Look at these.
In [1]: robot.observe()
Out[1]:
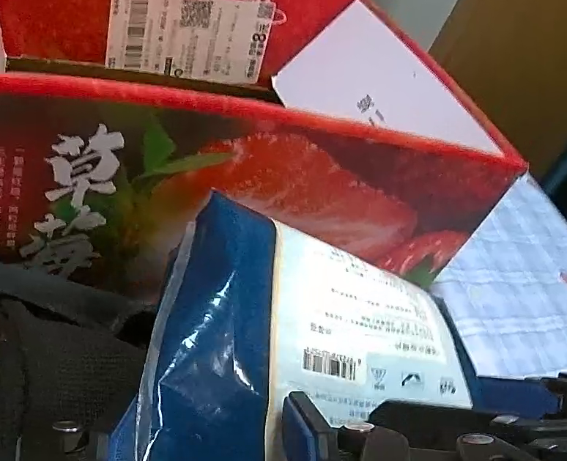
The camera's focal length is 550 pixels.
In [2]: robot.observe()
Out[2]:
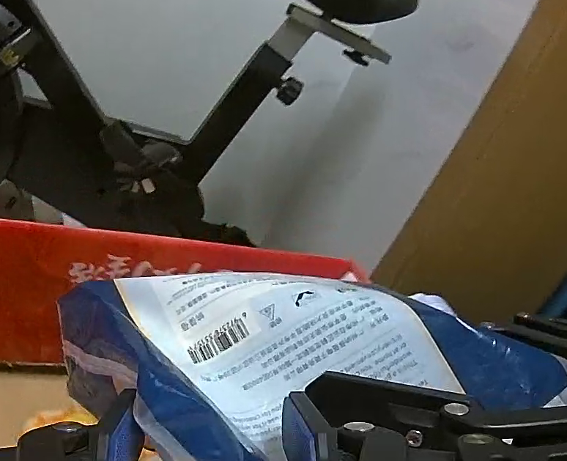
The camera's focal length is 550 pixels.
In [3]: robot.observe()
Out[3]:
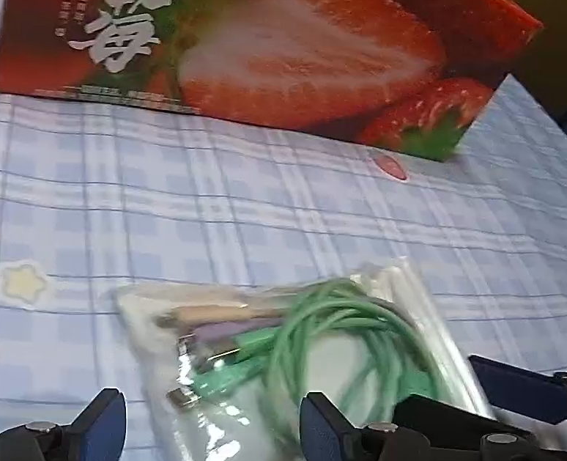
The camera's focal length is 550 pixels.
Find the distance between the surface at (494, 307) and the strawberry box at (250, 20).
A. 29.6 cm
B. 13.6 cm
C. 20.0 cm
C
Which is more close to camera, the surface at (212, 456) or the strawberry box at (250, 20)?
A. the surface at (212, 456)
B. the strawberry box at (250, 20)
A
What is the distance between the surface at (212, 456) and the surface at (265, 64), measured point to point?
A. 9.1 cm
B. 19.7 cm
B
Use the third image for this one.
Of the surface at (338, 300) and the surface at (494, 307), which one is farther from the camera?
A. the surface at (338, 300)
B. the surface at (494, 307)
B
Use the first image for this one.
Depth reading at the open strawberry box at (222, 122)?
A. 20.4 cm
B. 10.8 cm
A
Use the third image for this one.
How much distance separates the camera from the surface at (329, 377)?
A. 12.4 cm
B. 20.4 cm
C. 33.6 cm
B
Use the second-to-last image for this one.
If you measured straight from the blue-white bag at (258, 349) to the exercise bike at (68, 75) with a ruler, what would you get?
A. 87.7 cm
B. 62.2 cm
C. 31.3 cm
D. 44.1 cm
A
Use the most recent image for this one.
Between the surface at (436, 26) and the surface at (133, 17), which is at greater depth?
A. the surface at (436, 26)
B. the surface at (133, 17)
A
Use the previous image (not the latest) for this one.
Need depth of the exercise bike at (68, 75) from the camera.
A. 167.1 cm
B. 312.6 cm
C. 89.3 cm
C
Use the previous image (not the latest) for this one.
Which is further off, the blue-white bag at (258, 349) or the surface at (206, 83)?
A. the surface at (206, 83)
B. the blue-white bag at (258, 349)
A
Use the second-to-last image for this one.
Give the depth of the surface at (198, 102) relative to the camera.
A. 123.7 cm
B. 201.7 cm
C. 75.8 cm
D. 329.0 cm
A
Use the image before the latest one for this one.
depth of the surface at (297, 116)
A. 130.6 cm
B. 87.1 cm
A
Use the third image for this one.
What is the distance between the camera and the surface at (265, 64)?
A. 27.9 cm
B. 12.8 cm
A
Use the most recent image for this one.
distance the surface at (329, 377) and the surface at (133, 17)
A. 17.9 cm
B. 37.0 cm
A
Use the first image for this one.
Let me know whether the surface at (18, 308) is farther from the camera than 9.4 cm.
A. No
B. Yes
B
